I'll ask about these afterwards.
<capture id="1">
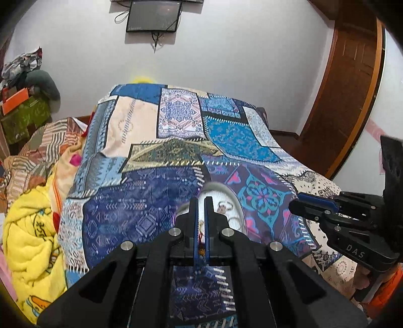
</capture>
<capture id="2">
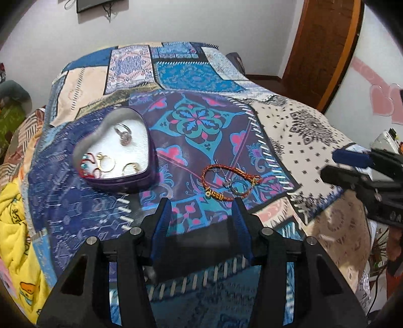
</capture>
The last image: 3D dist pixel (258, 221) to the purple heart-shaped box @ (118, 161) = 14.3 centimetres
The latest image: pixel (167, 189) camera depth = 16.3 centimetres
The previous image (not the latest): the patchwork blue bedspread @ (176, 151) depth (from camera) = 35.6 centimetres
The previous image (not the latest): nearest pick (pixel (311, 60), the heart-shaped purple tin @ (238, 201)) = the heart-shaped purple tin @ (238, 201)
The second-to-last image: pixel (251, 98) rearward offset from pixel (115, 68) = 53.5 centimetres
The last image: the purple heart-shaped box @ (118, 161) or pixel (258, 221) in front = pixel (258, 221)
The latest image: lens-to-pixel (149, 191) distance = 15.7 centimetres
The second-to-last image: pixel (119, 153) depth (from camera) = 35.9 centimetres
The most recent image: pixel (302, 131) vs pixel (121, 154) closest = pixel (121, 154)
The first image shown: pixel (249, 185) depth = 27.5 centimetres
